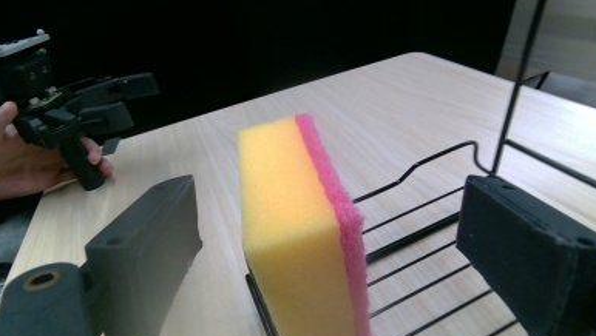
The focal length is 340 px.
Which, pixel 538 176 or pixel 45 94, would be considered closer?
pixel 538 176

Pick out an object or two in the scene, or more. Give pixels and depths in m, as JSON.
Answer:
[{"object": "sponge", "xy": [303, 236], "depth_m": 0.085}]

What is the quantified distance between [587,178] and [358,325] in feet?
0.590

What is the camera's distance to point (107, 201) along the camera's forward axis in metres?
0.360

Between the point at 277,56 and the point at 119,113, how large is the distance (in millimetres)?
685

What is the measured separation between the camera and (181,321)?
8.96 inches

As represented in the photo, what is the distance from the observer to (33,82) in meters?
0.314

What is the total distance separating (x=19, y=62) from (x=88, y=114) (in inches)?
3.50

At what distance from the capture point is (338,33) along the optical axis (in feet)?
3.147

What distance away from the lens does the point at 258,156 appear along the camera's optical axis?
118 millimetres

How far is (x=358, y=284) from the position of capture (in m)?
0.095

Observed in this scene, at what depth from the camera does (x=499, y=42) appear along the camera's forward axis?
110.7cm

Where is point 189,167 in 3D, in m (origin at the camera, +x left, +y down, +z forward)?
(0.127, -0.001, 0.392)

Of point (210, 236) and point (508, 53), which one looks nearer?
point (210, 236)

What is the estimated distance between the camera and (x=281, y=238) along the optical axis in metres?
0.086

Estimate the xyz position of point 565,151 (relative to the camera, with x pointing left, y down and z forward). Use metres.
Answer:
(-0.248, -0.015, 0.309)

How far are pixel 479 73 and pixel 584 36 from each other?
1020 mm

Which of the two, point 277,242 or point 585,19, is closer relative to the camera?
point 277,242
